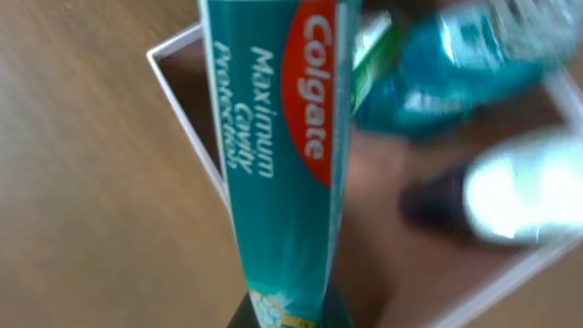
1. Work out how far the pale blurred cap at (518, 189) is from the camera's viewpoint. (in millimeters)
205
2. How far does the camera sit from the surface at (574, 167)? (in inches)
7.2
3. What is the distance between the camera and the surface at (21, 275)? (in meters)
0.274
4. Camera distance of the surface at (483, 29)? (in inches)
7.2
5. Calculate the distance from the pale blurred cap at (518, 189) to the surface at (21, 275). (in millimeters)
297
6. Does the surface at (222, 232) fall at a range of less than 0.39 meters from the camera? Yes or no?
yes
